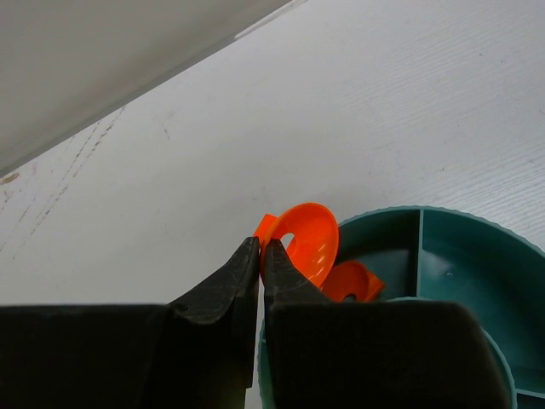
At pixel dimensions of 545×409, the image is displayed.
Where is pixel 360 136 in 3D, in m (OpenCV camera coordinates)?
(0.072, -0.061, 0.280)

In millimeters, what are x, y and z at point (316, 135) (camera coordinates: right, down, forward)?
(37, -65, 294)

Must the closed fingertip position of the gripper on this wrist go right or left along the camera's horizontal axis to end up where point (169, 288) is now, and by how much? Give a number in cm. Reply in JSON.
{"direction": "left", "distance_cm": 9.1}

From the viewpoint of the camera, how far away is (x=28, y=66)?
351 millimetres

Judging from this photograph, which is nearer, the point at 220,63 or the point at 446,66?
the point at 446,66

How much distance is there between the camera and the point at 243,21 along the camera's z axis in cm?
37.1

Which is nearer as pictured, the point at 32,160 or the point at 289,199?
the point at 289,199

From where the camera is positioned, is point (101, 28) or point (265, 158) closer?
point (265, 158)

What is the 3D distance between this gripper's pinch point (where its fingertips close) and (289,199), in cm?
14.1

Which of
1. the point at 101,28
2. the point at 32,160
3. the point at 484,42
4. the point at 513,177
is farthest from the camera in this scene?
the point at 32,160

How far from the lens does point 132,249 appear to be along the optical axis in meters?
0.330

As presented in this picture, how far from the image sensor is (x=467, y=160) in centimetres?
24.7

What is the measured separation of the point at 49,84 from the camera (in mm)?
378

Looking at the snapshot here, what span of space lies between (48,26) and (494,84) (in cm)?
40.4

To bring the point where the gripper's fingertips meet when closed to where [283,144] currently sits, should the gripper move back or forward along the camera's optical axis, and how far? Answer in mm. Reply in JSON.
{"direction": "forward", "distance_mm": 154}

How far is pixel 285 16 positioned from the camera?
0.342 metres

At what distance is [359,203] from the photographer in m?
0.266

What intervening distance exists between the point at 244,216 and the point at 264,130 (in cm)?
8.3

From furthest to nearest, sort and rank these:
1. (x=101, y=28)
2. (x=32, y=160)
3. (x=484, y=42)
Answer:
(x=32, y=160)
(x=101, y=28)
(x=484, y=42)

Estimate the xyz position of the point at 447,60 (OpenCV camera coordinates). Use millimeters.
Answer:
(142, -122, 272)

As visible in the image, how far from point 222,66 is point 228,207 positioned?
0.518 ft

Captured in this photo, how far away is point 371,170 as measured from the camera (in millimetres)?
269

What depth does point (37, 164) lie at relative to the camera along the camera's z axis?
0.416 metres

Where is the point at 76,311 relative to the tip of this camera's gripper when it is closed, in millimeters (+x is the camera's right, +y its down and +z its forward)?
(-14, -6, -116)

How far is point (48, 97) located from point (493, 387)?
0.487m

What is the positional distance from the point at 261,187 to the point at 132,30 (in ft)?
0.745

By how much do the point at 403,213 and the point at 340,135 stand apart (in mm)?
138
